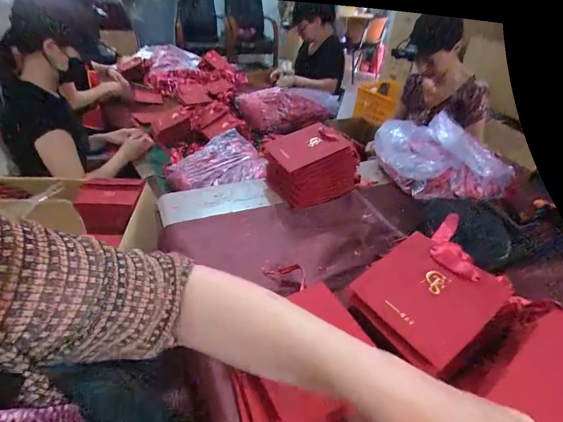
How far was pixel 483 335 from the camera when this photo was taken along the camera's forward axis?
387 mm

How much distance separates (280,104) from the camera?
1406 millimetres

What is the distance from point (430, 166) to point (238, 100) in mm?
1073

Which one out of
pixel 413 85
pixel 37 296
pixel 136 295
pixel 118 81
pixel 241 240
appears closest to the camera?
pixel 37 296

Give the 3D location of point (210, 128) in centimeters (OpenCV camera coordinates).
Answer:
(-29.7, -34.3, 134.2)

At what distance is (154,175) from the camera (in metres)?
1.140

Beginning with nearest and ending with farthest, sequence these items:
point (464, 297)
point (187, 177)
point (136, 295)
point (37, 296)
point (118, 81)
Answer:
point (37, 296) < point (136, 295) < point (464, 297) < point (187, 177) < point (118, 81)

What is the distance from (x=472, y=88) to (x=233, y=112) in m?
0.908

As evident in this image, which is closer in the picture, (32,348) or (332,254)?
(32,348)

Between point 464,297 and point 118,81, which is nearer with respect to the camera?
point 464,297

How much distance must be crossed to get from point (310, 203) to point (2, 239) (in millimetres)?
515

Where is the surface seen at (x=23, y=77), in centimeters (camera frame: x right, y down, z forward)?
(-85.1, -44.1, 106.5)

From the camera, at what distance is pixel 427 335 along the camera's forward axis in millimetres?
409

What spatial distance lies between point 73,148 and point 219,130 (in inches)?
20.24

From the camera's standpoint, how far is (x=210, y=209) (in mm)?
661

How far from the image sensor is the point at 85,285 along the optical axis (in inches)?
8.52

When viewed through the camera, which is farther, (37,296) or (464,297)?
(464,297)

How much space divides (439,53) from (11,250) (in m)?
1.313

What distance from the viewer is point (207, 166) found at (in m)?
1.048

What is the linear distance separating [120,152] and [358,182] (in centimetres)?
100.4

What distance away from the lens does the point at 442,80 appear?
1.210m

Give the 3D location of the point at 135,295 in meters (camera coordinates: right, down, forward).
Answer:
(-0.111, 0.064, 0.246)

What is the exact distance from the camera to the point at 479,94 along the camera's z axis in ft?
3.869
